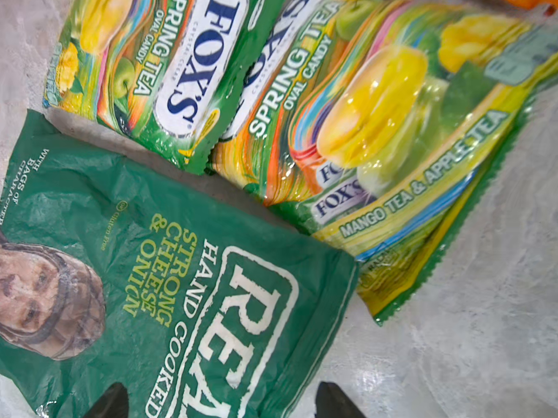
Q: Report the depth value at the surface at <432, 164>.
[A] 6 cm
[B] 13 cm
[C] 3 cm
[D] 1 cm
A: [B] 13 cm
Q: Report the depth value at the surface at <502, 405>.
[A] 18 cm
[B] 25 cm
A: [A] 18 cm
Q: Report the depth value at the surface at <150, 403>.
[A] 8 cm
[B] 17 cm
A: [B] 17 cm
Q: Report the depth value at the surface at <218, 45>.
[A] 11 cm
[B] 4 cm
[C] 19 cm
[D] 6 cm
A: [C] 19 cm
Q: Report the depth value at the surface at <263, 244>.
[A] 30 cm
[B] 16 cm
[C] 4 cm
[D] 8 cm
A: [B] 16 cm
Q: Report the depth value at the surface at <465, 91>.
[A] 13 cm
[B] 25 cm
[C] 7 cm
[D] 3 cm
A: [A] 13 cm
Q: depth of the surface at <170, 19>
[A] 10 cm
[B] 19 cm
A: [B] 19 cm
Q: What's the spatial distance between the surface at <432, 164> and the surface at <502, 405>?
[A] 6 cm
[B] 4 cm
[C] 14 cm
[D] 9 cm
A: [C] 14 cm
